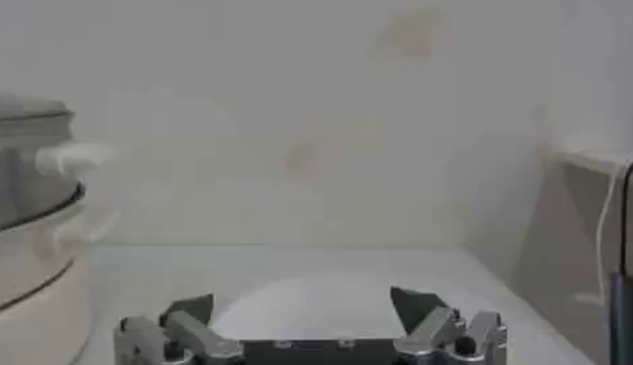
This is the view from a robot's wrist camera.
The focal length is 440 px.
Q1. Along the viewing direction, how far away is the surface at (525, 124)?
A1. 69.5 centimeters.

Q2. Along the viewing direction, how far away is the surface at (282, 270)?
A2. 59.8 centimeters.

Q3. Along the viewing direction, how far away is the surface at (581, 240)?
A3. 75.1 centimeters.

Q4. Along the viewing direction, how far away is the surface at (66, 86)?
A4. 61.2 centimeters.

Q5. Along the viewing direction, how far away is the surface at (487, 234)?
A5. 72.9 centimeters.

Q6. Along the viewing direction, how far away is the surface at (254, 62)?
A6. 63.3 centimeters.

